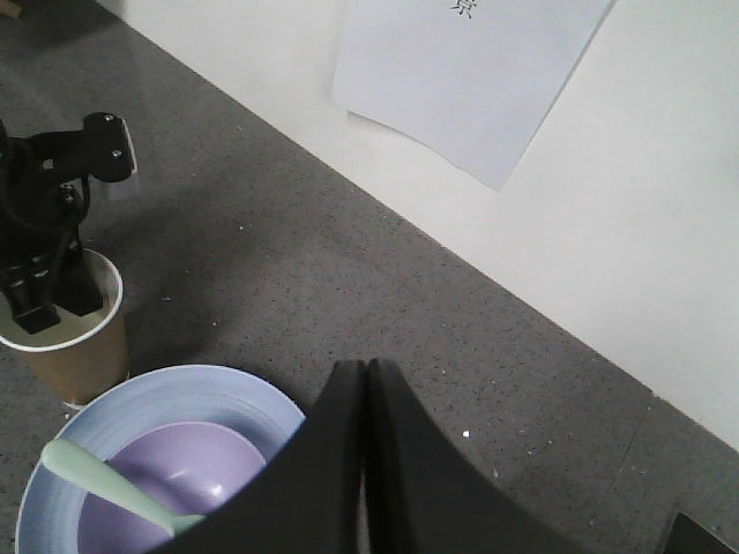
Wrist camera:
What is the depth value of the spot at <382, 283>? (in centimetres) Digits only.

63.4

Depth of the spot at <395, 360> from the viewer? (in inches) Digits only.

22.7

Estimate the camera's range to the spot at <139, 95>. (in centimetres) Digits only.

74.9

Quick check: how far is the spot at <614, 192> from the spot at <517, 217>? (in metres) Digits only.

0.105

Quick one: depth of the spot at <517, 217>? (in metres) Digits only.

0.596

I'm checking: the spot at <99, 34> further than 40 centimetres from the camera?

yes

